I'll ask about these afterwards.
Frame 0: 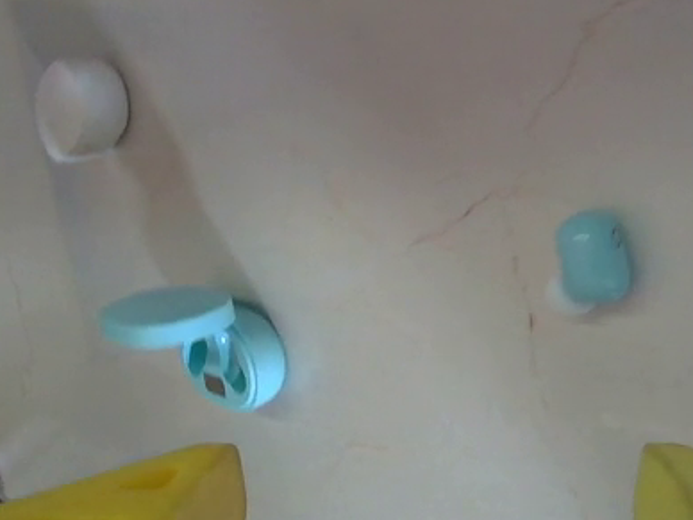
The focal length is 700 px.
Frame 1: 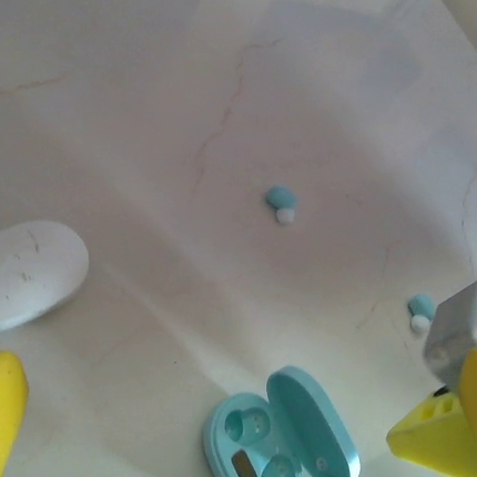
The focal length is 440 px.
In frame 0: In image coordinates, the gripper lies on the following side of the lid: right.
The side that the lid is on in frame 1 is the right.
